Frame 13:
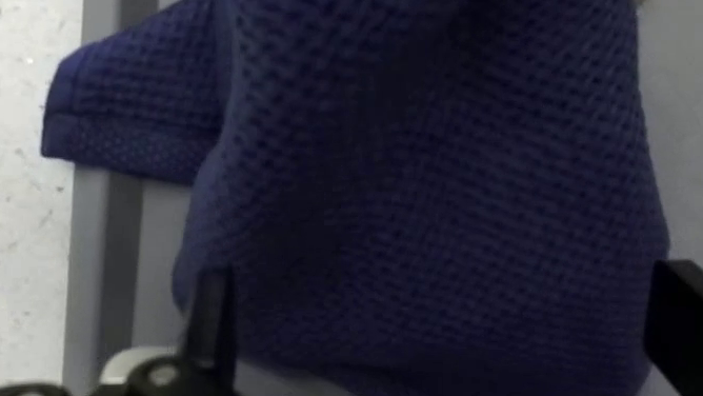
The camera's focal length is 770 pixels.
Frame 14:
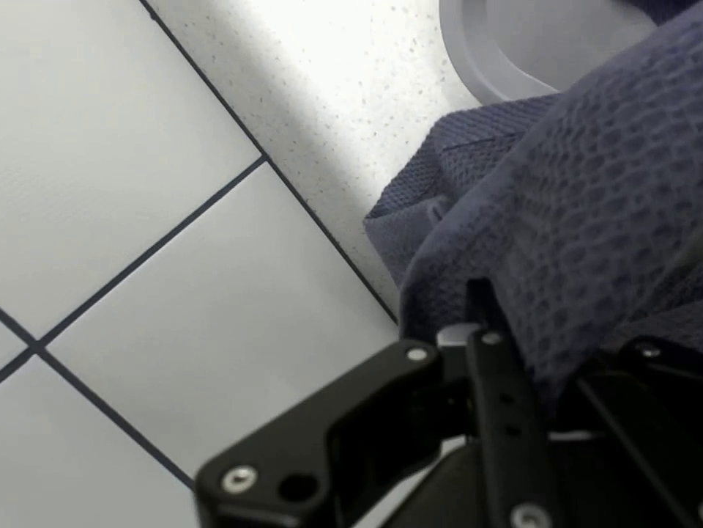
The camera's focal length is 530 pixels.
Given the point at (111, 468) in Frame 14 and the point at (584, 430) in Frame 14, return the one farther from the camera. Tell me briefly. It would be the point at (111, 468) in Frame 14.
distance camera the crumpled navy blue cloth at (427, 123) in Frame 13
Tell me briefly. The depth is 19 centimeters.
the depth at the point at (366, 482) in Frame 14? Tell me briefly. Approximately 10 centimeters.
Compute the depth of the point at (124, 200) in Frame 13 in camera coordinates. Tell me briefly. It's 26 centimeters away.
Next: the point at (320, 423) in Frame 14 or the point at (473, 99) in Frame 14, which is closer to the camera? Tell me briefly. Looks like the point at (320, 423) in Frame 14.
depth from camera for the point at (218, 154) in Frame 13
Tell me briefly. I'd estimate 19 centimeters.
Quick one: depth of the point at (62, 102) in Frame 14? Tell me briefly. It's roughly 33 centimeters from the lens.
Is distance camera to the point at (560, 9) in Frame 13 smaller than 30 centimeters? yes
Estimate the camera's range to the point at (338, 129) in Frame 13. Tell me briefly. Somewhere near 18 centimeters.
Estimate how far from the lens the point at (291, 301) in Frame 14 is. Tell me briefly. Around 40 centimeters.
